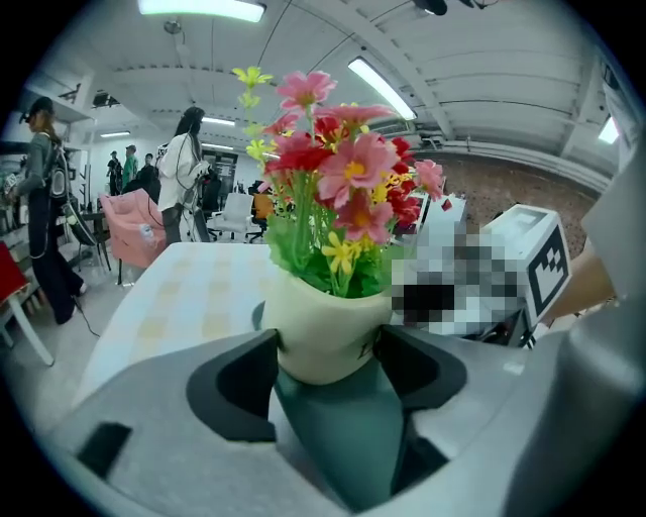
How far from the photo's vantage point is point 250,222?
222.9cm

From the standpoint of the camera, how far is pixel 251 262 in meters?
0.287

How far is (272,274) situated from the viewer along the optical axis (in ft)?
0.859

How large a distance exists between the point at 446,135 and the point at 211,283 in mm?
3499

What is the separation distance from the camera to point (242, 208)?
2194 mm

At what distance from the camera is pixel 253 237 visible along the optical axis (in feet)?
8.693

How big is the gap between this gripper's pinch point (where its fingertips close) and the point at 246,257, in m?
0.262

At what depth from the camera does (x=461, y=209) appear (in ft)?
5.509

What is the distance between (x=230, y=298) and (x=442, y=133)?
11.291 feet

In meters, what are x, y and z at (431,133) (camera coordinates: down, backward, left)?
(-2.183, -1.975, -1.869)

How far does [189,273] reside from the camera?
19.3 cm

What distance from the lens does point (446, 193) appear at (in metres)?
2.275

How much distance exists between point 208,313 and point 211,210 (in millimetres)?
3032

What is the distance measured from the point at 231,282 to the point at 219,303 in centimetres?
5.2

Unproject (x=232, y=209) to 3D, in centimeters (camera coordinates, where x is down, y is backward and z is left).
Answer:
(-73.3, -216.5, 152.6)

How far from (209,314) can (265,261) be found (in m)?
0.176

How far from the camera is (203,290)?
170 mm

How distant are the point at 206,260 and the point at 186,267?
43mm

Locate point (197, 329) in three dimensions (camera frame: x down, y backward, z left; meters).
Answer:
(0.075, -0.116, 0.130)
